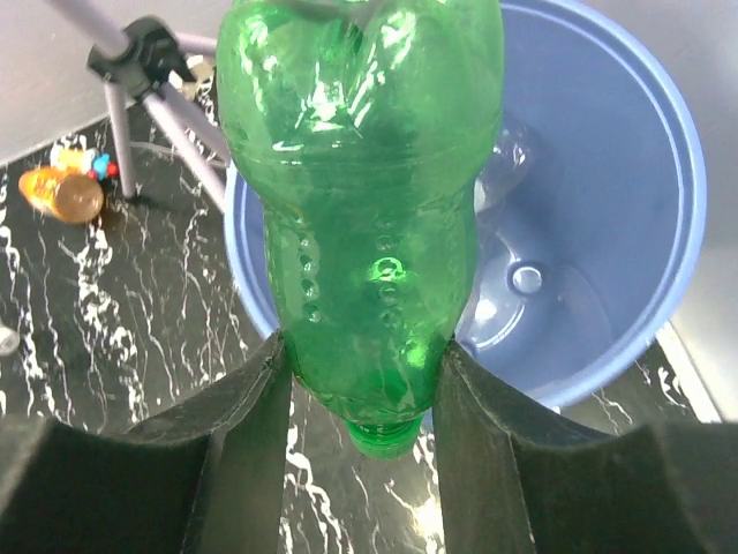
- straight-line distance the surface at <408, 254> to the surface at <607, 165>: 24.0 cm
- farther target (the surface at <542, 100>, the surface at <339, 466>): the surface at <339, 466>
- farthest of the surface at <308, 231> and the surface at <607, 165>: the surface at <607, 165>
